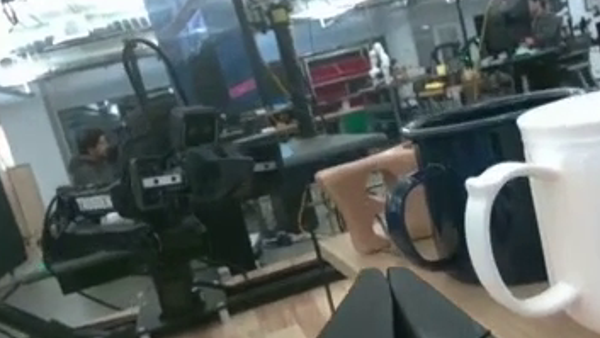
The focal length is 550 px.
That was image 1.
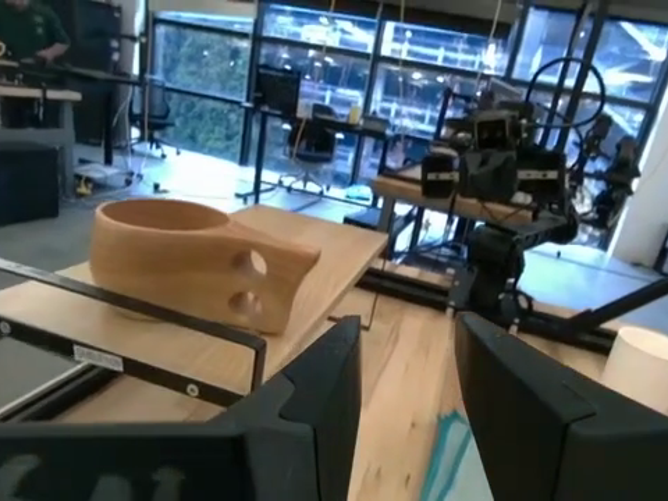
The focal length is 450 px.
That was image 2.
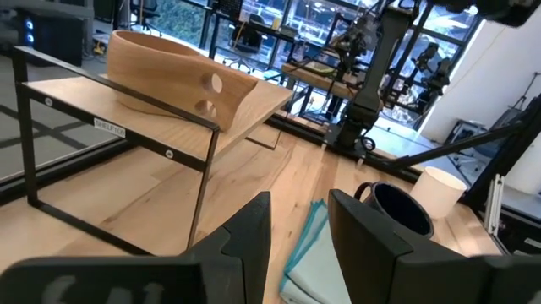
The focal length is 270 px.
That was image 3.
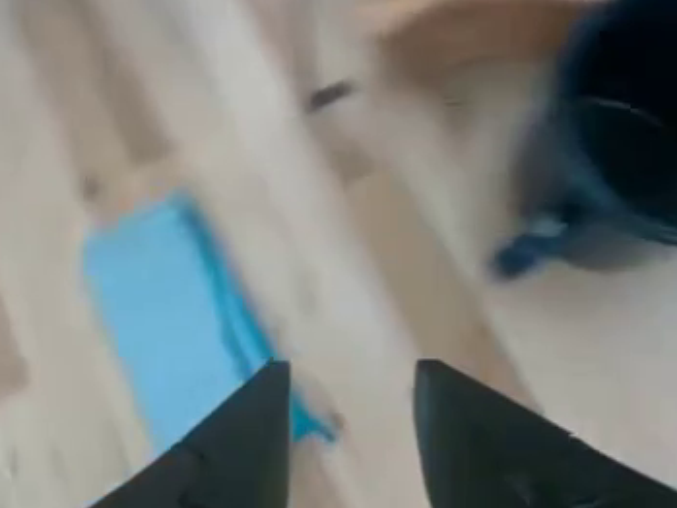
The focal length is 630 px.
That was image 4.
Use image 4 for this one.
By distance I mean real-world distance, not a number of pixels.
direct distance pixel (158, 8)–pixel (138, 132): 0.11 m.
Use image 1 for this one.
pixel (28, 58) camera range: 4.56 m.
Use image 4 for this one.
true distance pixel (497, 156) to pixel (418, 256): 0.15 m.
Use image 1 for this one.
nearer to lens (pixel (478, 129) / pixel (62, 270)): Pixel (478, 129).
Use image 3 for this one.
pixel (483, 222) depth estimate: 0.67 m.
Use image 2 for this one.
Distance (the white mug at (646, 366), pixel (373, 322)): 0.36 m.
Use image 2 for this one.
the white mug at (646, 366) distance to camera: 0.52 m.
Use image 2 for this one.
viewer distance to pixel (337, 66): 4.73 m.
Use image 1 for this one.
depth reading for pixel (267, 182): 0.69 m.
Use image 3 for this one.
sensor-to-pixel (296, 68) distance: 2.01 m.
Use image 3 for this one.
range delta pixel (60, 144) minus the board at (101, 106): 1.48 m.
